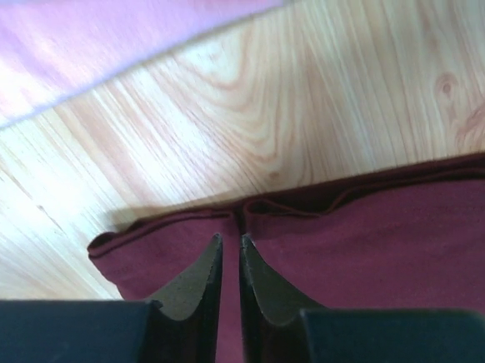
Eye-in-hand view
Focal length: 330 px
- I need the distance from the fingertips to the maroon cloth seen at 399,237. Use millimeters.
= 84
